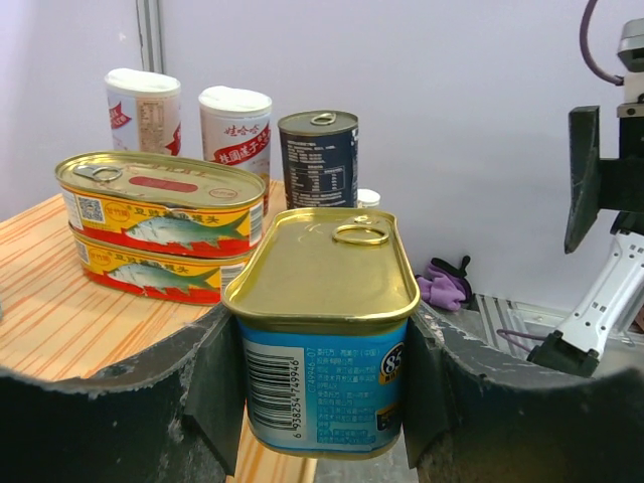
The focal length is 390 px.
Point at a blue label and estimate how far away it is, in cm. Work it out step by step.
Pixel: (323, 391)
Endpoints: (248, 387), (401, 389)
Apparent size = sqrt((401 - 248)**2 + (389 - 387)**2) = 153 px
Real size ~ 4.3 cm
Depth = focal length * real size / apparent size = 390 * 4.3 / 153 = 11.0 cm
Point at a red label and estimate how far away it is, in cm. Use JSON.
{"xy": [233, 155], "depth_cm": 36.0}
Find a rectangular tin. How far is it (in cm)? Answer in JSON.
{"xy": [168, 277], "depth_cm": 28.1}
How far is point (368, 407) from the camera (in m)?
0.107
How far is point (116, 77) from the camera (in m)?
0.361
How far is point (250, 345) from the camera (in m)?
0.103
